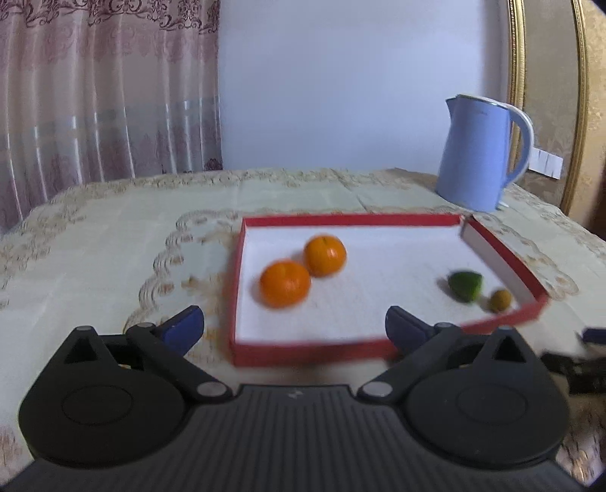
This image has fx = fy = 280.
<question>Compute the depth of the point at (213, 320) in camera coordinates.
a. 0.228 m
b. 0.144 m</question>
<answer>a.</answer>
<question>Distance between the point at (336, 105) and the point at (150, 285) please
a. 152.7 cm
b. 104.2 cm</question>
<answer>b.</answer>
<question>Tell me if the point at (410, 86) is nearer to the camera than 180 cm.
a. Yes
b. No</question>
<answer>a.</answer>
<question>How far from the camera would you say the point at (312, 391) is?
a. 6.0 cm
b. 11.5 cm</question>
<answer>a.</answer>
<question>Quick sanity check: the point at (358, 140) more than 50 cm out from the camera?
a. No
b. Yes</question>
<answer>b.</answer>
